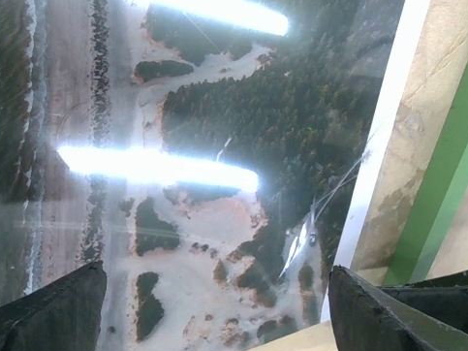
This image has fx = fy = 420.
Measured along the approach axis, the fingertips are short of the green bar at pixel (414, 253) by 90 mm.
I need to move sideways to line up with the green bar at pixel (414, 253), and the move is 133 mm right.
